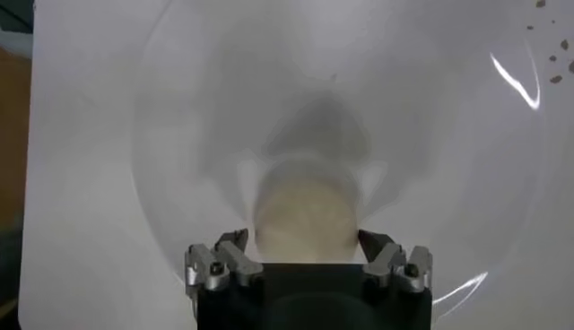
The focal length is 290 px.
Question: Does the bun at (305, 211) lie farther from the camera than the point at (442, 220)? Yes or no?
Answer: no

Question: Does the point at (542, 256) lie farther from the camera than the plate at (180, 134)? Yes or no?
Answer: yes

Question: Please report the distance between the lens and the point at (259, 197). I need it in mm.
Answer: approximately 237 millimeters

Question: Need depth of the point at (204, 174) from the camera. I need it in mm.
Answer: approximately 232 millimeters

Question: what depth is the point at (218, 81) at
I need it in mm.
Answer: approximately 224 millimeters

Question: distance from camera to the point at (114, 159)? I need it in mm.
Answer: approximately 234 millimeters

